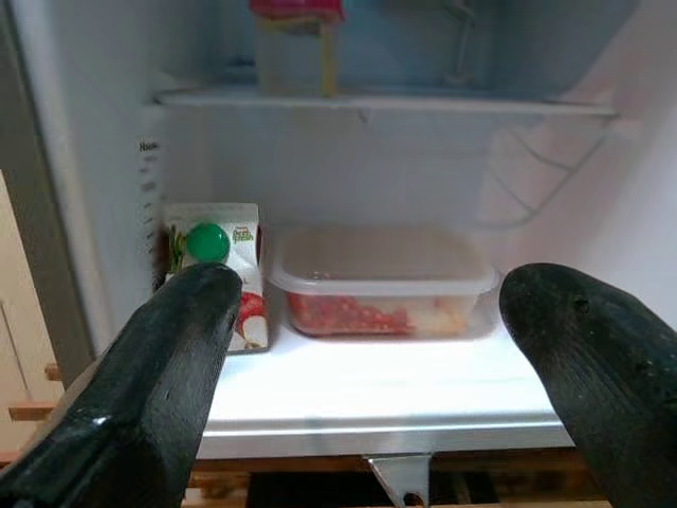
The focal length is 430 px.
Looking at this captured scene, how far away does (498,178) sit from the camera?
0.417 metres

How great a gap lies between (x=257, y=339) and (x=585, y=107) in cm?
30.8

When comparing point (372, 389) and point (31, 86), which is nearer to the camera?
point (31, 86)

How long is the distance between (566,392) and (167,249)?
28.3 centimetres

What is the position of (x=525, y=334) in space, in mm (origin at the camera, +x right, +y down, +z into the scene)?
(41, 19, 93)

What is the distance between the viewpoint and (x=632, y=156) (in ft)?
0.967

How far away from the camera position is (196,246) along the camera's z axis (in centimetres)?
28.0

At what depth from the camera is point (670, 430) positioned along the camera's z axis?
2.25 inches

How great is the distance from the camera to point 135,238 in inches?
10.62

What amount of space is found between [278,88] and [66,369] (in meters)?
0.218

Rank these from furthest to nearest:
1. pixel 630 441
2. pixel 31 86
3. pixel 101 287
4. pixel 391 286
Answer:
1. pixel 391 286
2. pixel 101 287
3. pixel 31 86
4. pixel 630 441

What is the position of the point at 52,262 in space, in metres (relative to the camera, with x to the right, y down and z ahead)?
(-0.144, 0.006, 0.210)

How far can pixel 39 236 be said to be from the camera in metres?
0.204

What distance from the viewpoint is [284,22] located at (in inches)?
10.86

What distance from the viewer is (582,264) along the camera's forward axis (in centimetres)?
34.7

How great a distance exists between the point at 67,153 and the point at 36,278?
65mm

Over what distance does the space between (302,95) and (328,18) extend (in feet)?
0.169

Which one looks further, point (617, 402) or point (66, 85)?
point (66, 85)

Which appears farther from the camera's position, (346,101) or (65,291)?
(346,101)

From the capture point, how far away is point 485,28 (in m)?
0.469

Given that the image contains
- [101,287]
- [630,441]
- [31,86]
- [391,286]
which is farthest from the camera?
[391,286]

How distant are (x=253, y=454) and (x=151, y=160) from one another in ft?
0.674

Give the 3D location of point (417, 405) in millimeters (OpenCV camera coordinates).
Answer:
(51, 104, 283)
